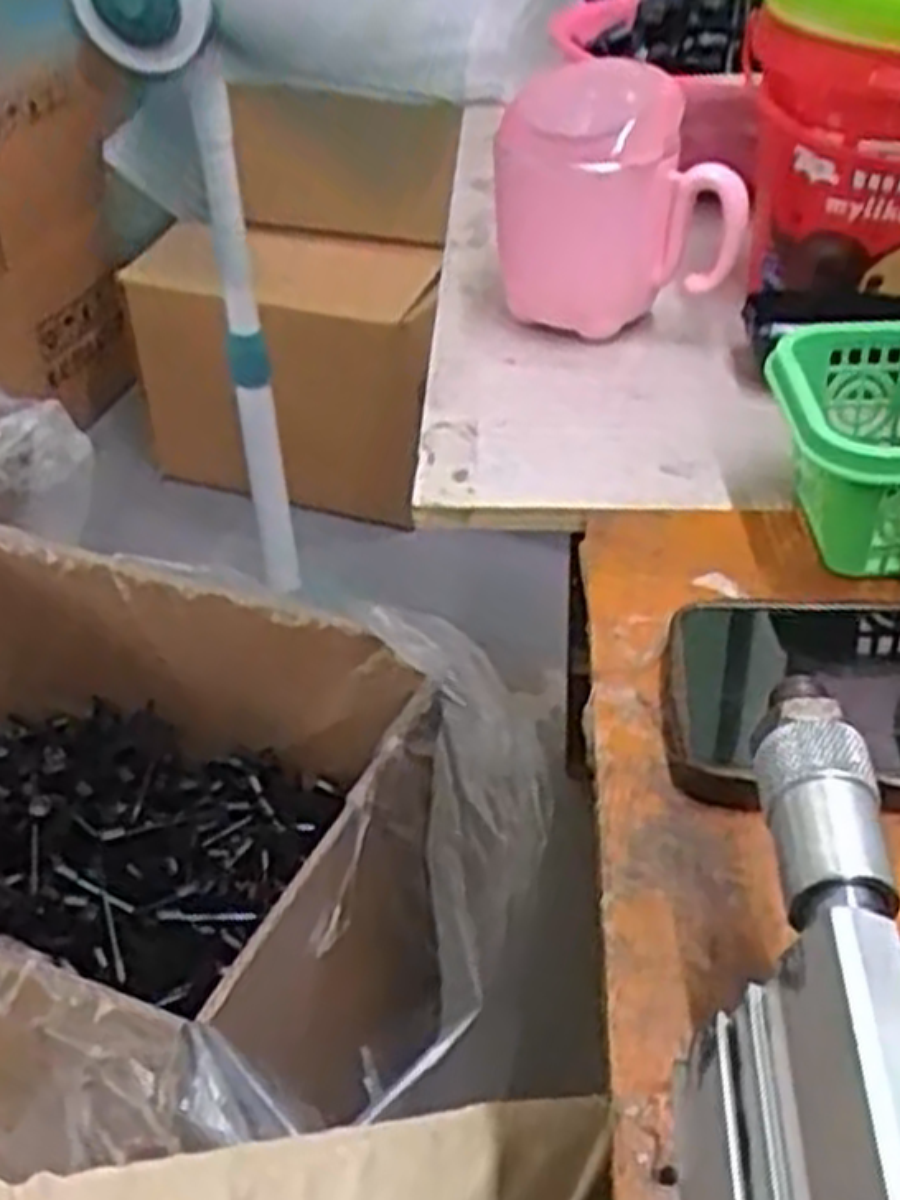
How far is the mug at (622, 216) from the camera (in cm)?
55.4
